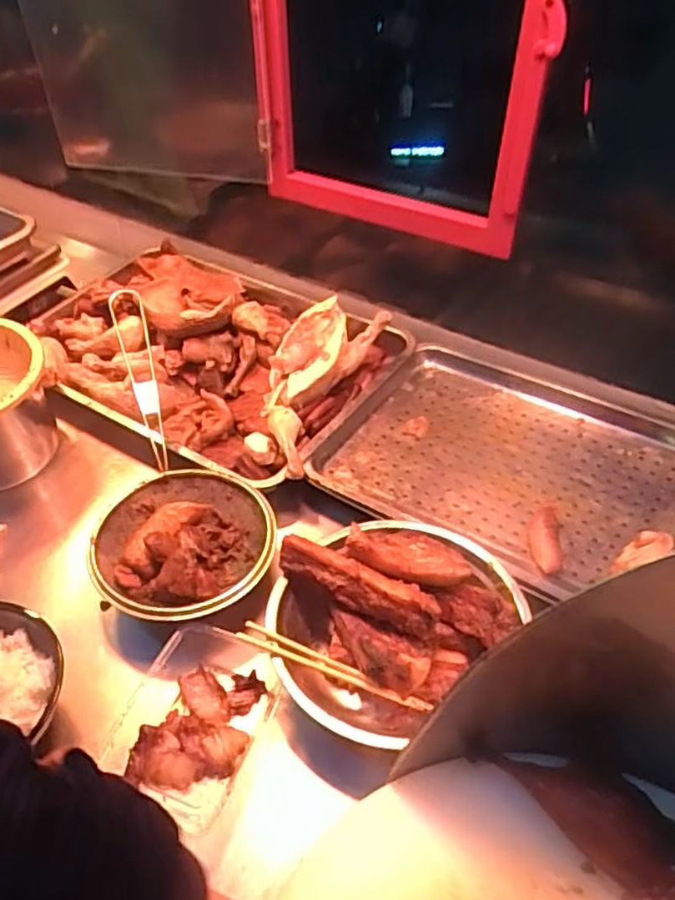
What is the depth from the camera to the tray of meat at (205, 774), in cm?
57.5
